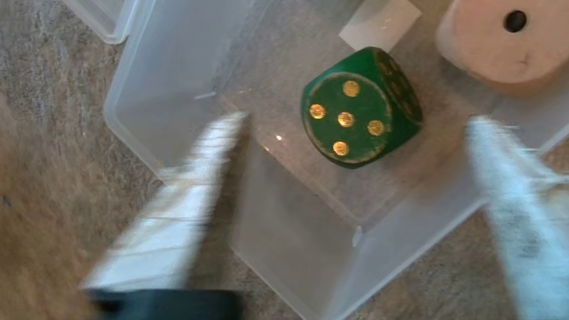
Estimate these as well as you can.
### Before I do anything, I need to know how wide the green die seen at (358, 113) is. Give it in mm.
66 mm.

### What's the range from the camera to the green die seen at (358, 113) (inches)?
7.0 in.

